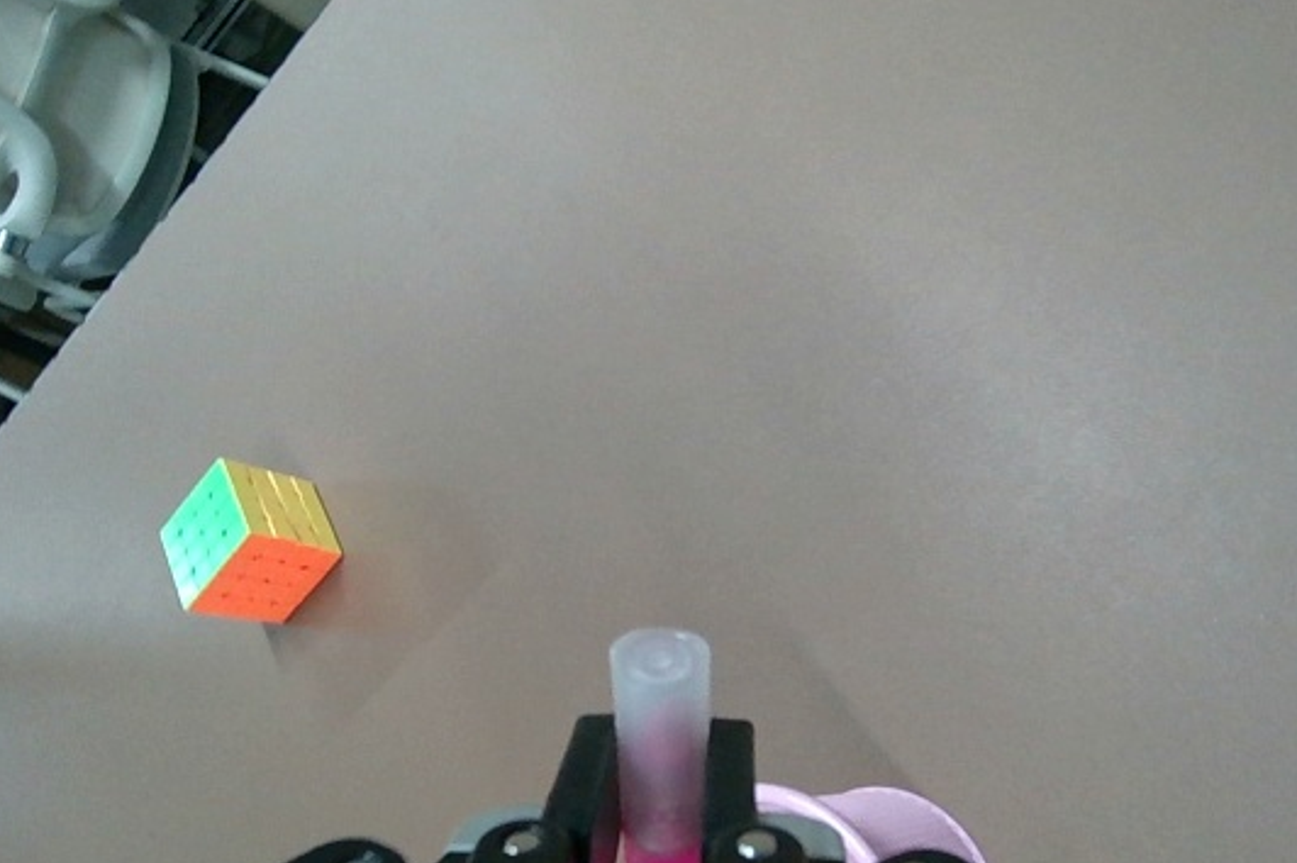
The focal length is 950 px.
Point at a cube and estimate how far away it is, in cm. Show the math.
Position in the image: (252, 544)
Edges: (196, 610), (301, 482)
Size in pixels = √((301 − 196)² + (610 − 482)²) = 166 px
Physical size ≈ 8.9 cm
Distance from the camera = focal length × physical size ÷ size in pixels = 950 × 8.9 ÷ 166 = 50.9 cm
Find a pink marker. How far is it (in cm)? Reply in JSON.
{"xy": [657, 664], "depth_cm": 14.4}
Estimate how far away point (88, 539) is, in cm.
67.2
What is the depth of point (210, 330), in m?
0.660
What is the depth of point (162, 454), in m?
0.651
